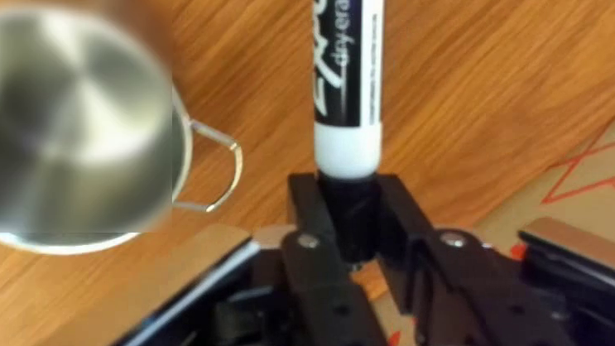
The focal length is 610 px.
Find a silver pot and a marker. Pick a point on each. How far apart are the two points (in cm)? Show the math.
Silver pot: at (46, 127), depth: about 28.1 cm
Marker: at (356, 97), depth: about 15.0 cm
Gap across the image: about 12.0 cm
Depth gap = 28.1 - 15.0 = 13.1 cm
Straight-line distance = sqrt(gap across the image^2 + depth gap^2) = sqrt(12.0^2 + 13.1^2) = 17.8 cm
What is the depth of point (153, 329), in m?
0.099
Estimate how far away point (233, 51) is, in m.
0.275
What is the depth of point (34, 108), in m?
0.276
